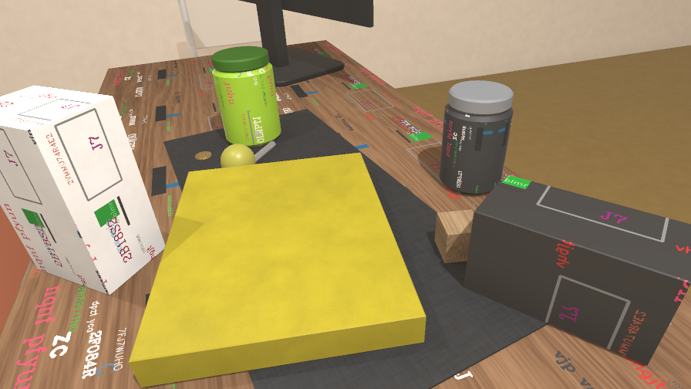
Q: The box near (581,264) — depth?
A: I'd estimate 27.3 centimetres.
Q: So is the block near (453,235) further from the camera than 17 centimetres, would you say?
A: yes
Q: Which is nearer to us in this shot, the monitor near (300,59) or the jar near (247,95)?
A: That's the jar.
Q: Which would the camera see as farther away: pixel (376,303) or pixel (112,204)?
A: Looks like pixel (112,204).
Q: If you stretched a string from the monitor near (300,59) straight to the box near (581,264), how long would it be?
A: 74.9 centimetres
Q: Depth-wise, which is further back, pixel (15,144) or pixel (345,189)?
A: I think pixel (345,189).
Q: Is pixel (82,141) farther from the camera than pixel (628,387), or is it the other way around?
A: It's pixel (82,141).
